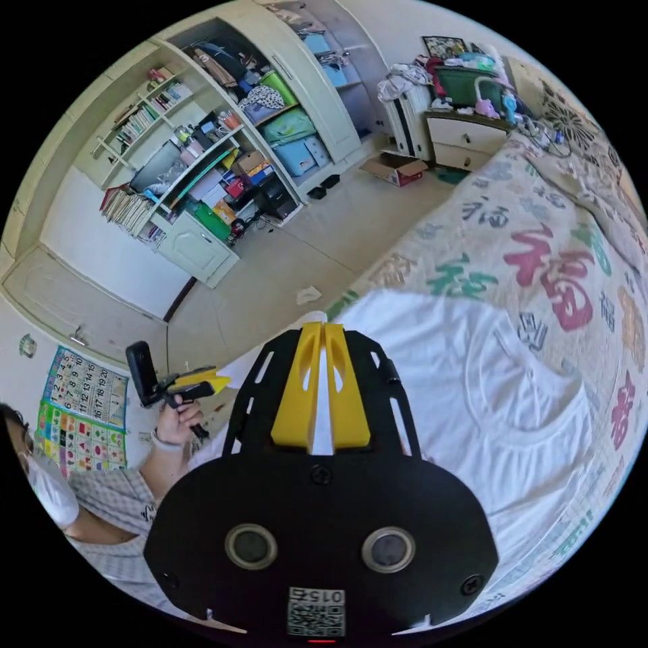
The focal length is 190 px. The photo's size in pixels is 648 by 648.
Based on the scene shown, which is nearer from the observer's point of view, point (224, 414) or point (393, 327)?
point (393, 327)

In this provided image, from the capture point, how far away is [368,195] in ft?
3.868

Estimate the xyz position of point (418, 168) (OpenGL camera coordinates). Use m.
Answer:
(0.628, 1.073, -0.904)

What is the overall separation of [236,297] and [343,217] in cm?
99.0

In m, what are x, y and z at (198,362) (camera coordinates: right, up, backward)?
(-1.006, -0.262, -1.297)

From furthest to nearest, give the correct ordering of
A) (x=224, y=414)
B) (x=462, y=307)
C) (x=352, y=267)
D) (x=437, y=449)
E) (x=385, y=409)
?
(x=352, y=267) → (x=224, y=414) → (x=462, y=307) → (x=437, y=449) → (x=385, y=409)

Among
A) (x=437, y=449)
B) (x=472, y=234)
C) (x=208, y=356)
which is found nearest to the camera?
(x=437, y=449)

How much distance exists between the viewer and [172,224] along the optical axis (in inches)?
41.74

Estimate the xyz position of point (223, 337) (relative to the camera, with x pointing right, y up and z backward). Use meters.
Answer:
(-0.735, -0.058, -1.253)

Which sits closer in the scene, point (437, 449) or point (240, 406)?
point (240, 406)

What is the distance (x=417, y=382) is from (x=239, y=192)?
6.716ft

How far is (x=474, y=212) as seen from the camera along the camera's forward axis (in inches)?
10.73

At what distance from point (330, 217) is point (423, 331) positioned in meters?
1.307

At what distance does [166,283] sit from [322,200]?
1957mm

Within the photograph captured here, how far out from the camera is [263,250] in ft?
4.765

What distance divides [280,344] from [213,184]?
6.332 feet

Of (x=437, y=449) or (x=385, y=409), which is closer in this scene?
(x=385, y=409)

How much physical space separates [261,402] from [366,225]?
123.1 centimetres

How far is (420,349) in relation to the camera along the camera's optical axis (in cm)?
23.1

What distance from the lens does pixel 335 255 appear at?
107.3 centimetres

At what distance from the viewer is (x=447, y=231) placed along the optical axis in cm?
29.6

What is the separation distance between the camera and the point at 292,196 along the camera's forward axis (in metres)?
1.383

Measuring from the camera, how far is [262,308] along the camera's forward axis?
3.826ft
